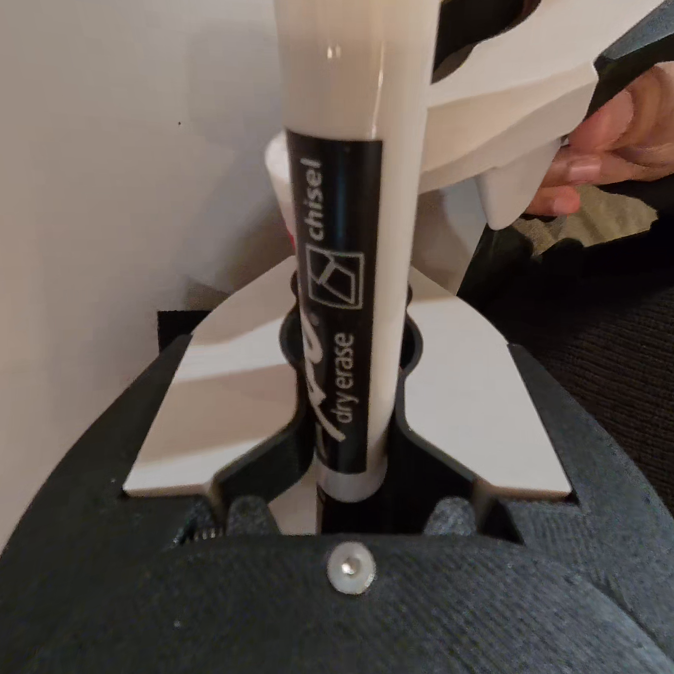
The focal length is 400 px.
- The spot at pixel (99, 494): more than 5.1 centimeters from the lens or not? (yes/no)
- yes
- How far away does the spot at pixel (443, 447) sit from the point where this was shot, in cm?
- 7.1 centimeters
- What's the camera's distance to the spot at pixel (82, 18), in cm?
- 12.6 centimeters
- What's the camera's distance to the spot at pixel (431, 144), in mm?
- 83 millimeters
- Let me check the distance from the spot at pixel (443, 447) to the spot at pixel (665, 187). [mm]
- 245 millimeters
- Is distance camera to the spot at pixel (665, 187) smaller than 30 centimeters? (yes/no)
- yes
